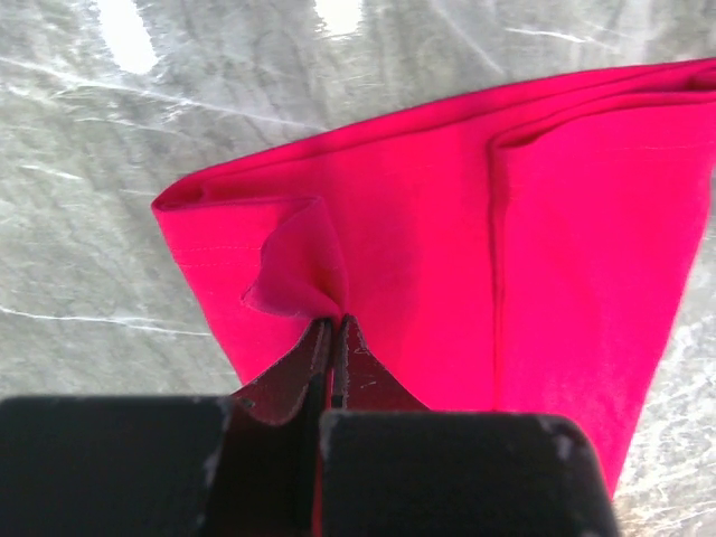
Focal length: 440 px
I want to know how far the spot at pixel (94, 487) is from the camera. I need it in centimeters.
3.0 cm
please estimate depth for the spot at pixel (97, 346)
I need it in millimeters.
204 mm
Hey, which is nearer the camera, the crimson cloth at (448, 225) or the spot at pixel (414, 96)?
the spot at pixel (414, 96)
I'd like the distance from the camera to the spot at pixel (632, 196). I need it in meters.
0.196 m
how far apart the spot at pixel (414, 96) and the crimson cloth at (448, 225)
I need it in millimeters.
57 mm
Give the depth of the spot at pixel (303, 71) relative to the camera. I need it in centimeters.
15.2 cm
